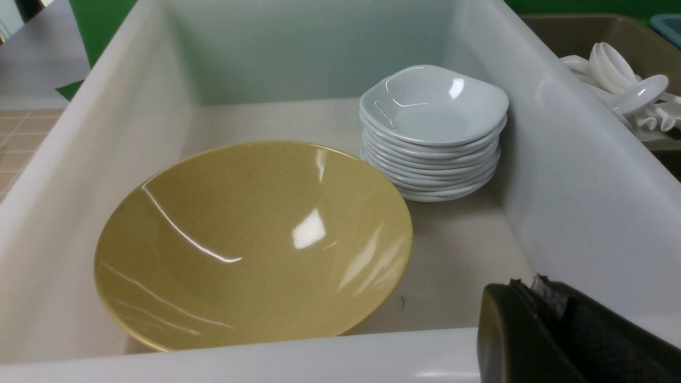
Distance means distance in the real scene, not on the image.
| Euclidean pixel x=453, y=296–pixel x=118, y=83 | 336 mm |
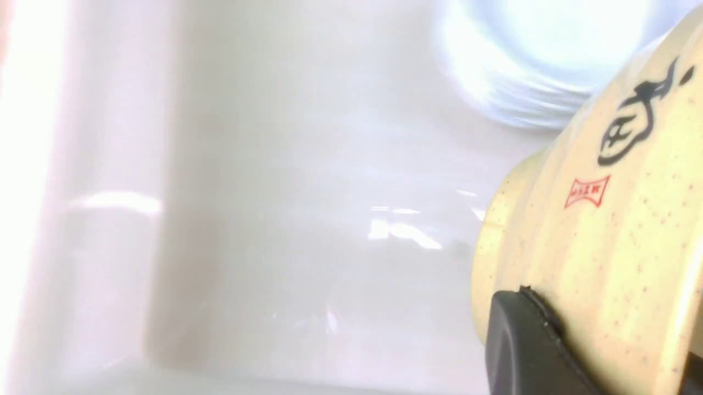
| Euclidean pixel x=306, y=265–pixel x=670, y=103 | 300 mm |
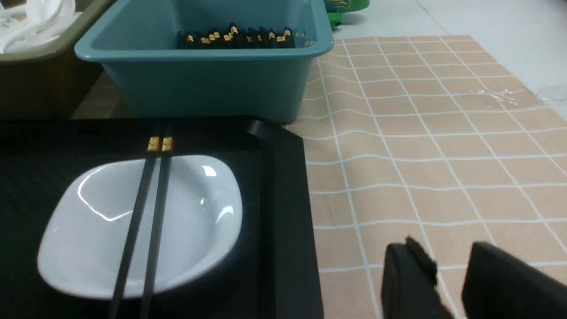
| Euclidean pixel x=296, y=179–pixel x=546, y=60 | 447 mm |
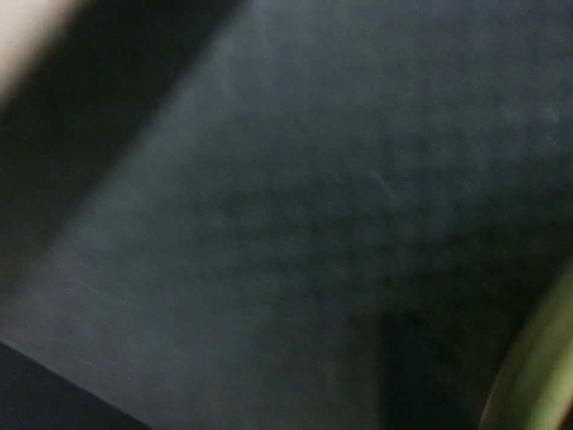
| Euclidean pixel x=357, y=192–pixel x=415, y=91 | 30 mm |
